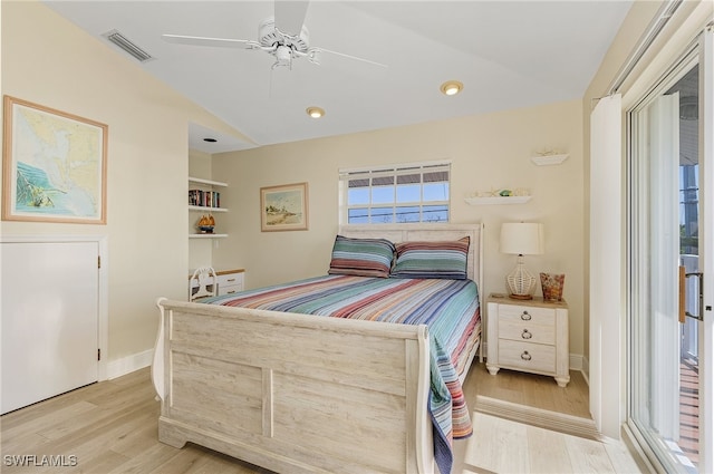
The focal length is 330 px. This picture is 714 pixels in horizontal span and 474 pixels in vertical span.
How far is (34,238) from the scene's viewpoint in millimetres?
2332

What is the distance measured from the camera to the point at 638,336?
6.41 ft

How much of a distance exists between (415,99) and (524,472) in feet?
9.53

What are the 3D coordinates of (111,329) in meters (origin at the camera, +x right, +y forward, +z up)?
(-2.09, 2.83, -0.79)

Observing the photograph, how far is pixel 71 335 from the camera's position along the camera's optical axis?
2570mm

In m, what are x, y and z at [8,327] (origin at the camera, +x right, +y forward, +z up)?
(-2.34, 2.24, -0.61)

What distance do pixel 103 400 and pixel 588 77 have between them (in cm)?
439

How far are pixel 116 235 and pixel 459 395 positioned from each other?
297cm

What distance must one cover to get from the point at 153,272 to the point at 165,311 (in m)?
1.54

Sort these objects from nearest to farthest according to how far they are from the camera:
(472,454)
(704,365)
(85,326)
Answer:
(704,365)
(472,454)
(85,326)

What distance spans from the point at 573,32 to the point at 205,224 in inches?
166

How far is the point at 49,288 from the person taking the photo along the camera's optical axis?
2441 millimetres

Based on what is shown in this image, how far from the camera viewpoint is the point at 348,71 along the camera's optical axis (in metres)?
2.89

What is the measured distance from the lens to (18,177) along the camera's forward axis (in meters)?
2.28

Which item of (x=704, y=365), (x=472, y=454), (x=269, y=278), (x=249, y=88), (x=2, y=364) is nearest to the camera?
(x=704, y=365)

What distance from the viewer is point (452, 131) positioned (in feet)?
11.1

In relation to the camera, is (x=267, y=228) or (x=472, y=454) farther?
(x=267, y=228)

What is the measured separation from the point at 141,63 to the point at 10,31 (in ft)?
2.80

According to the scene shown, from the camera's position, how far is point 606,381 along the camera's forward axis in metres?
1.92

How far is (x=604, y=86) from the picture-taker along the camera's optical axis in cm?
227

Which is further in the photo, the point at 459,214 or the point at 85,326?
the point at 459,214

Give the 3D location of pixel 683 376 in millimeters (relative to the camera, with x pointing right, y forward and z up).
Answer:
(1430, 1459, -611)
